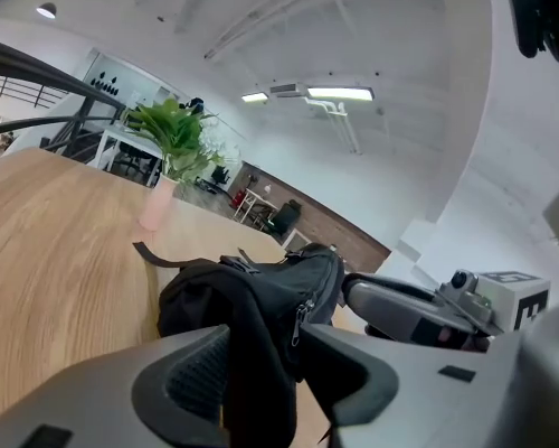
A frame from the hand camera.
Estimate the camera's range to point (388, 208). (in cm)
273.2 centimetres

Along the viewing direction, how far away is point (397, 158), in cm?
283.7 centimetres

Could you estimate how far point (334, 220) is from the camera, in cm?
331.9 centimetres

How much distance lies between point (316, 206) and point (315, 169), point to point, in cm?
88.8 centimetres

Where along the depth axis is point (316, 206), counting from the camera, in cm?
361.6 centimetres

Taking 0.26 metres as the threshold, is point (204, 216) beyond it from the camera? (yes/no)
yes

